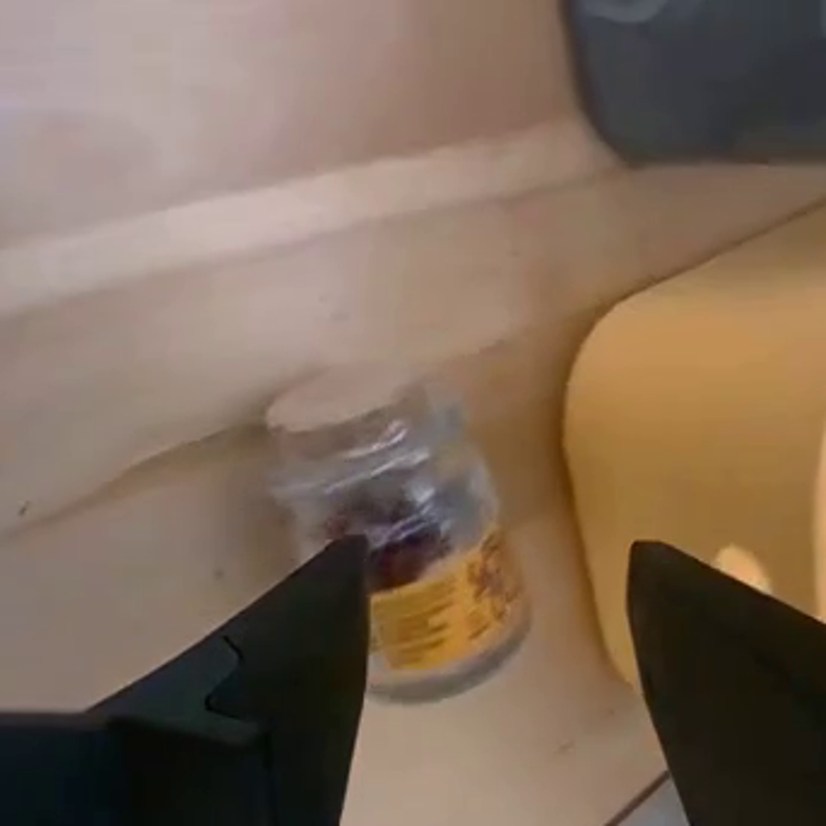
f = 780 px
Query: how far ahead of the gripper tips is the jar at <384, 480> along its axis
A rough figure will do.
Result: 3 centimeters
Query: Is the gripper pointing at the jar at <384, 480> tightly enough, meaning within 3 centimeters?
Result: yes
